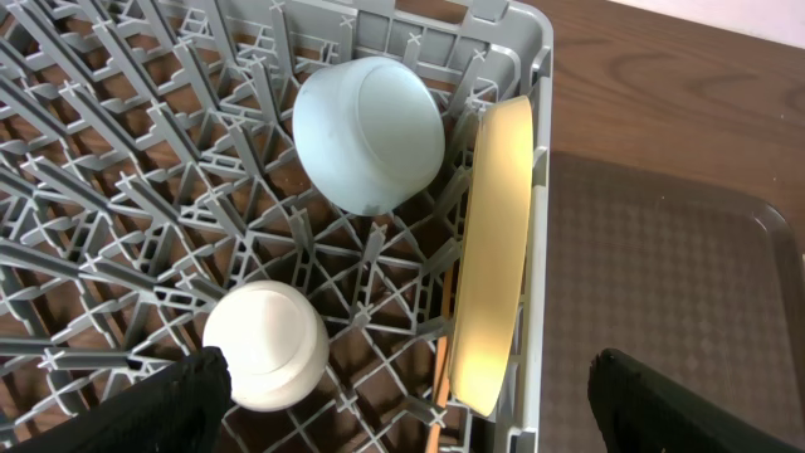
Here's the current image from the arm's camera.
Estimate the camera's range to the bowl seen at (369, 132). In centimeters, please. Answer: roughly 26.2 cm
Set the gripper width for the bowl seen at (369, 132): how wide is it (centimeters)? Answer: roughly 11.0 cm
